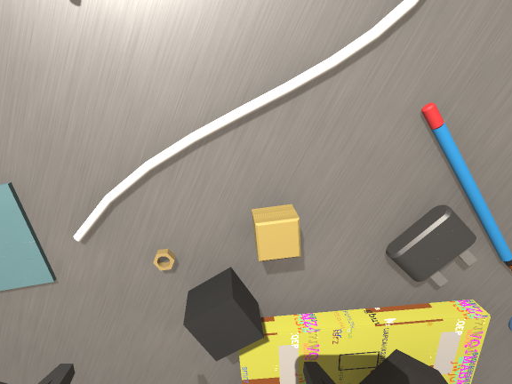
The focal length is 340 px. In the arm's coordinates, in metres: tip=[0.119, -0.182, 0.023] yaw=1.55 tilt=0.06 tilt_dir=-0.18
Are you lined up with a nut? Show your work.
Nut: pixel (162, 264)
Where the gripper would land: (203, 230)
Offset right in the image ≈ -0.029 m
Offset up in the image ≈ -0.025 m
Image right, in the arm's axes = (cos(yaw), sin(yaw)) = (cos(1.55), sin(1.55)) = (0.021, 1.000)
Image up, in the arm's axes = (-sin(yaw), cos(yaw)) = (-1.000, 0.021)
Move = offset right × image right + offset up × image up = -0.029 × (0.021, 1.000) + (-0.025) × (-1.000, 0.021) = (0.024, -0.030) m
Goal = tip + move = (0.119, -0.182) + (0.024, -0.030) = (0.143, -0.212) m
Length of the move = √(0.024² + (-0.030)²) = 0.038 m
Lined up (within 0.02 m)? 0.038 ≥ 0.02, so no
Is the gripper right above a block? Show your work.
Block: pixel (223, 315)
Where the gripper would land: (203, 230)
Offset right in the image ≈ 0.013 m
Offset up in the image ≈ -0.042 m
Image right, in the arm's axes = (cos(yaw), sin(yaw)) = (cos(1.55), sin(1.55)) = (0.021, 1.000)
Image up, in the arm's axes = (-sin(yaw), cos(yaw)) = (-1.000, 0.021)
Move = offset right × image right + offset up × image up = 0.013 × (0.021, 1.000) + (-0.042) × (-1.000, 0.021) = (0.042, 0.012) m
Goal = tip + move = (0.119, -0.182) + (0.042, 0.012) = (0.161, -0.170) m
Length of the move = √(0.042² + 0.012²) = 0.044 m
Lined up (within 0.02 m)? 0.044 ≥ 0.02, so no
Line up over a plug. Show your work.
Plug: pixel (432, 244)
Where the gripper would land: (203, 230)
Offset right in the image ≈ 0.145 m
Offset up in the image ≈ -0.003 m
Image right, in the arm's axes = (cos(yaw), sin(yaw)) = (cos(1.55), sin(1.55)) = (0.021, 1.000)
Image up, in the arm's axes = (-sin(yaw), cos(yaw)) = (-1.000, 0.021)
Move = offset right × image right + offset up × image up = 0.145 × (0.021, 1.000) + (-0.003) × (-1.000, 0.021) = (0.006, 0.145) m
Goal = tip + move = (0.119, -0.182) + (0.006, 0.145) = (0.125, -0.037) m
Length of the move = √(0.006² + 0.145²) = 0.145 m
Lined up before moving (within 0.02 m)? 0.145 ≥ 0.02, so no
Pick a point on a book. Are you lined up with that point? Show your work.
Book: pixel (351, 358)
Where the gripper would land: (203, 230)
Offset right in the image ≈ 0.108 m
Offset up in the image ≈ -0.096 m
Image right, in the arm's axes = (cos(yaw), sin(yaw)) = (cos(1.55), sin(1.55)) = (0.021, 1.000)
Image up, in the arm's axes = (-sin(yaw), cos(yaw)) = (-1.000, 0.021)
Move = offset right × image right + offset up × image up = 0.108 × (0.021, 1.000) + (-0.096) × (-1.000, 0.021) = (0.098, 0.106) m
Goal = tip + move = (0.119, -0.182) + (0.098, 0.106) = (0.217, -0.076) m
Length of the move = √(0.098² + 0.106²) = 0.144 m
Lined up (within 0.02 m)? 0.144 ≥ 0.02, so no
